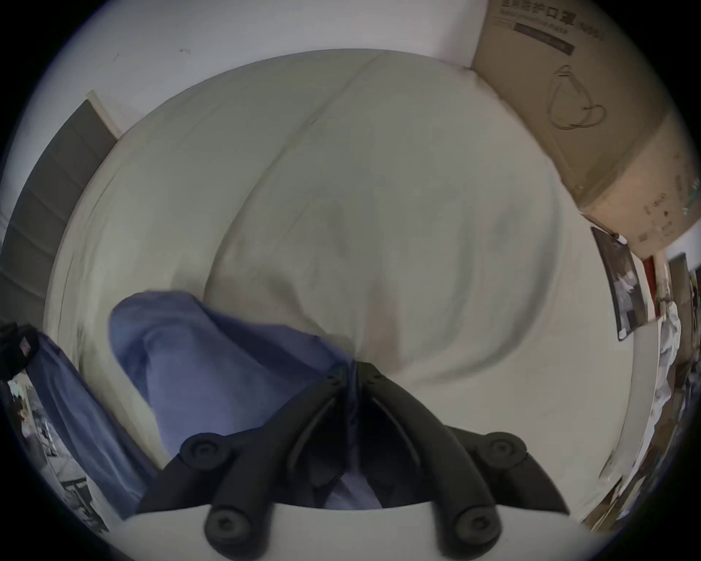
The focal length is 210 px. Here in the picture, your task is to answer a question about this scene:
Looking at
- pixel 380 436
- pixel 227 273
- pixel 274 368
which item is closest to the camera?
pixel 380 436

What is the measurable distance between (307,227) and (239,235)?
5.8 cm

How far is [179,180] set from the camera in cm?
17.9

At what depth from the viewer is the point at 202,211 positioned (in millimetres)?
160

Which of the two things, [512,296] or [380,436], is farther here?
[512,296]

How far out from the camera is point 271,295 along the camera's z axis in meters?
0.136

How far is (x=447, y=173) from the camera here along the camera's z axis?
17.2cm

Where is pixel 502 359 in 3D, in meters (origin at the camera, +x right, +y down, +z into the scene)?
(0.113, 0.058, 0.120)

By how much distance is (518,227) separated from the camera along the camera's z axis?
0.155 metres

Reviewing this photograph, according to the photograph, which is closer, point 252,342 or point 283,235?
point 252,342

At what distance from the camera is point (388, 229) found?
151 mm

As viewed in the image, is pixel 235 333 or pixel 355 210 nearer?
pixel 235 333

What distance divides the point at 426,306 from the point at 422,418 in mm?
83

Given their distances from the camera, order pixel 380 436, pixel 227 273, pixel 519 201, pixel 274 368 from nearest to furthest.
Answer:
1. pixel 380 436
2. pixel 274 368
3. pixel 227 273
4. pixel 519 201

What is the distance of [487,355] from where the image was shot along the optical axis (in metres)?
0.121

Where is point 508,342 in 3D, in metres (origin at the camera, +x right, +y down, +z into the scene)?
(0.120, 0.047, 0.124)

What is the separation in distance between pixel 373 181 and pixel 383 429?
0.175 m

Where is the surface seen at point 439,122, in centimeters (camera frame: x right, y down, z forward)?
(11.7, -20.8, 20.5)

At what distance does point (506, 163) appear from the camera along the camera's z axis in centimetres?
18.6

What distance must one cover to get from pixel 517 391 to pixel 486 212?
0.156 m

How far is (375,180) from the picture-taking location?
0.166 meters

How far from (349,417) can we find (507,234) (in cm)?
19.2

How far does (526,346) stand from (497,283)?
2.33 inches
